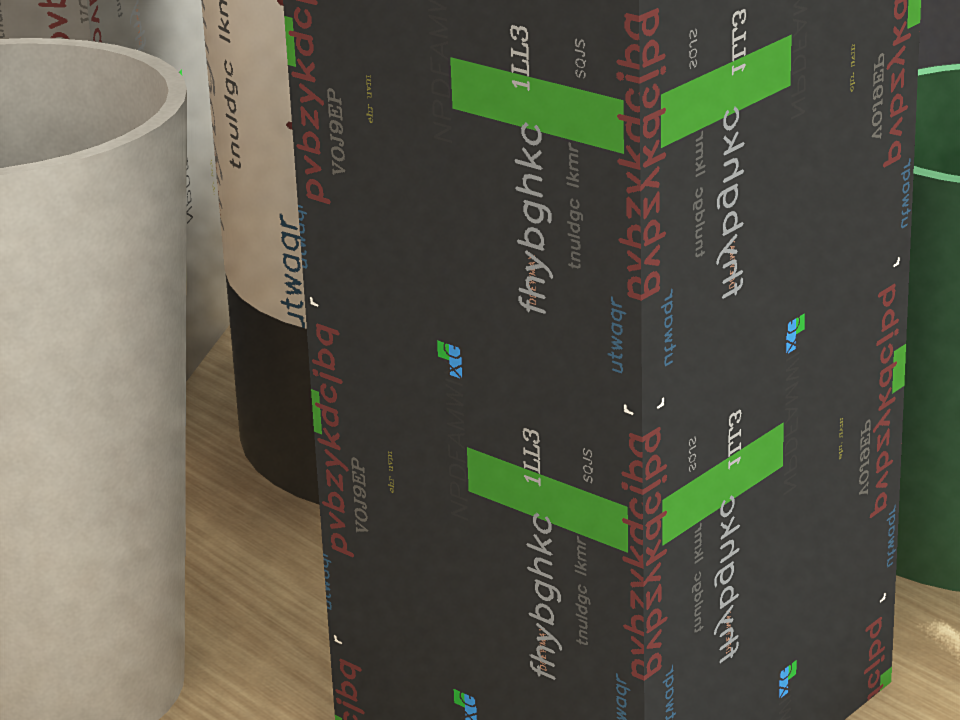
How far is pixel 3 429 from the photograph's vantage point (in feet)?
1.298

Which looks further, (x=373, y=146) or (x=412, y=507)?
(x=412, y=507)

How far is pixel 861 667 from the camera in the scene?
43.1cm

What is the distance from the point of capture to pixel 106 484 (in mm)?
408

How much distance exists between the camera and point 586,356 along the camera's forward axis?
0.361 metres

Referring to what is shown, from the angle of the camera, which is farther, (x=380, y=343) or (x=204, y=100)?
(x=204, y=100)

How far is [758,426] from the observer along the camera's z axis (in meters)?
0.383

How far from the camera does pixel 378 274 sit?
1.261ft

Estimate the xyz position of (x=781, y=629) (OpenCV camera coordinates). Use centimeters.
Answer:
(4.9, 4.4, 40.6)

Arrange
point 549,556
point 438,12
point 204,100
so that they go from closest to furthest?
point 438,12, point 549,556, point 204,100

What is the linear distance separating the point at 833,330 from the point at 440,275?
2.56 inches

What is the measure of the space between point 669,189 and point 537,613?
77 mm

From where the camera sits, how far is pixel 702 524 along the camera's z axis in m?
0.378

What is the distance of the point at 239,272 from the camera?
50.4cm

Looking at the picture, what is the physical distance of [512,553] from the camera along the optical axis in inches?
15.23

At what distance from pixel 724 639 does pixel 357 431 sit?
6.8 centimetres

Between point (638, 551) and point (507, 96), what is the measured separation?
0.231 feet

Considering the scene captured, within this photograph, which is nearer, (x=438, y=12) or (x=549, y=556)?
(x=438, y=12)

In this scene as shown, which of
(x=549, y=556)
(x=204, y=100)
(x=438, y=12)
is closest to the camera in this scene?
(x=438, y=12)

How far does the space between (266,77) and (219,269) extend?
113 mm

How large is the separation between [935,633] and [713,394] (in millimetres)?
109

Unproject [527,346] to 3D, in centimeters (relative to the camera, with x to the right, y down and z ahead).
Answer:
(0.7, -0.2, 36.8)

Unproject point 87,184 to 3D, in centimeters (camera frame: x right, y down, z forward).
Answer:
(-6.0, -2.7, 38.1)
